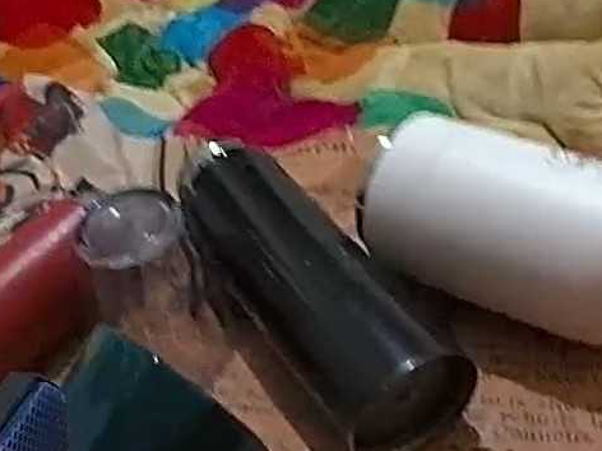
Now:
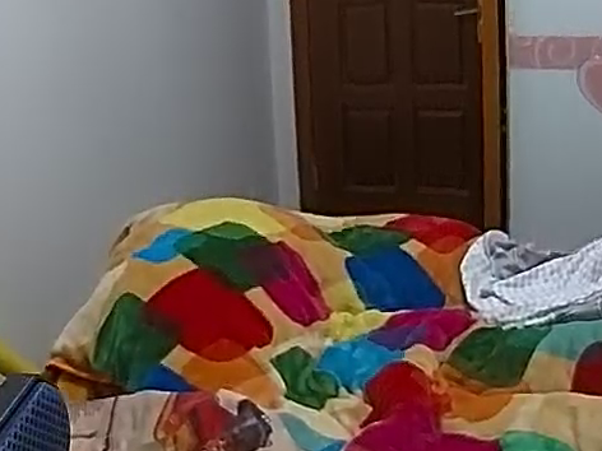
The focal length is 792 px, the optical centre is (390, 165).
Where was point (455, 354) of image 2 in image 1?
[311, 12]
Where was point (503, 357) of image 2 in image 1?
[364, 9]
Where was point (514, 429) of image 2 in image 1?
[377, 88]
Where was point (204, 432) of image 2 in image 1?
[10, 128]
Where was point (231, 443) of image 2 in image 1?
[36, 136]
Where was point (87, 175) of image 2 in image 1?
out of view
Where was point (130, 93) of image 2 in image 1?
out of view
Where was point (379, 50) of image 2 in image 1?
out of view
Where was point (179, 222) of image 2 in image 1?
out of view
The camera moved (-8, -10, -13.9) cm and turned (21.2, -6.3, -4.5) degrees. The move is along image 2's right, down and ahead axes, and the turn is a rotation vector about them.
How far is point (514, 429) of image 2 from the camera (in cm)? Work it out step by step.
Same point in image 1: (377, 88)
Lens distortion: too large to triangulate
Depth by eye: about 88.2 cm
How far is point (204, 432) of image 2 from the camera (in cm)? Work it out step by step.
Same point in image 1: (10, 128)
Lens distortion: too large to triangulate
Depth by eye: about 82.5 cm
